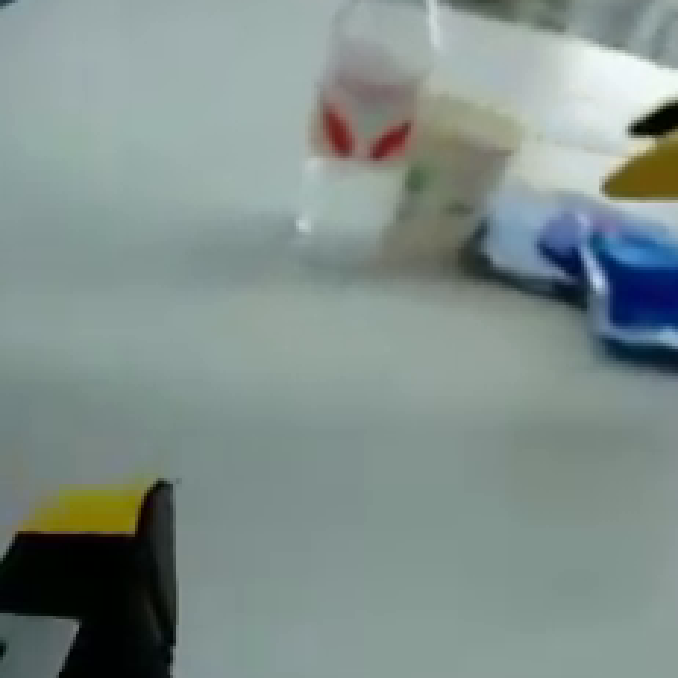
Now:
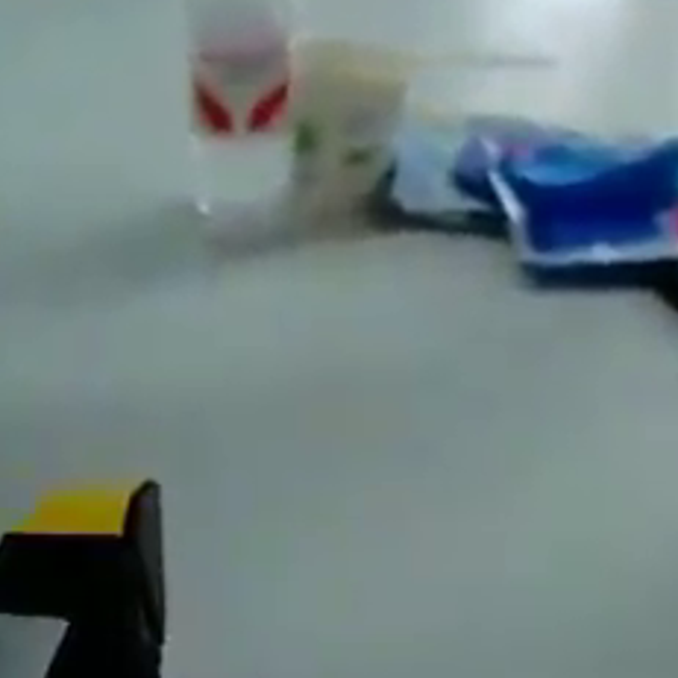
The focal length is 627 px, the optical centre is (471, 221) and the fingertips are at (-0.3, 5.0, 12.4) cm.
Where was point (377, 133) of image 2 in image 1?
[476, 188]
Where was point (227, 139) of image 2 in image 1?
[345, 163]
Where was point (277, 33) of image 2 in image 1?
[412, 74]
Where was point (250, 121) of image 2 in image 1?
[371, 151]
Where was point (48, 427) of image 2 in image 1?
[104, 397]
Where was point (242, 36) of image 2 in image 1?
[378, 70]
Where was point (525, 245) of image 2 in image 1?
[604, 318]
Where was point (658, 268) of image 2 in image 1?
out of view
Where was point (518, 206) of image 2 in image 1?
[603, 281]
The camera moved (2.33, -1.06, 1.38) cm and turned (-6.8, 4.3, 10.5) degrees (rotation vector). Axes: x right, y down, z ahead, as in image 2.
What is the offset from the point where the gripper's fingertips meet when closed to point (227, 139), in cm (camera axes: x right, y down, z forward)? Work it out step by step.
Match in image 1: (345, 163)
Lens distortion: too large to triangulate
Estimated depth: about 28.0 cm
Right of the camera: about -11.6 cm
Down from the camera: about -3.9 cm
Offset = (right, down, depth) - fingertips = (-11.6, -3.9, 28.0) - (-0.3, 5.0, 12.4) = (-11.3, -8.9, 15.6) cm
Between the fingers? no
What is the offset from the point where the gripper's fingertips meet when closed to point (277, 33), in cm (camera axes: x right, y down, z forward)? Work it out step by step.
Match in image 1: (412, 74)
Lens distortion: too large to triangulate
Estimated depth: about 26.6 cm
Right of the camera: about -8.9 cm
Down from the camera: about -8.5 cm
Offset = (right, down, depth) - fingertips = (-8.9, -8.5, 26.6) - (-0.3, 5.0, 12.4) = (-8.6, -13.5, 14.2) cm
Between the fingers? no
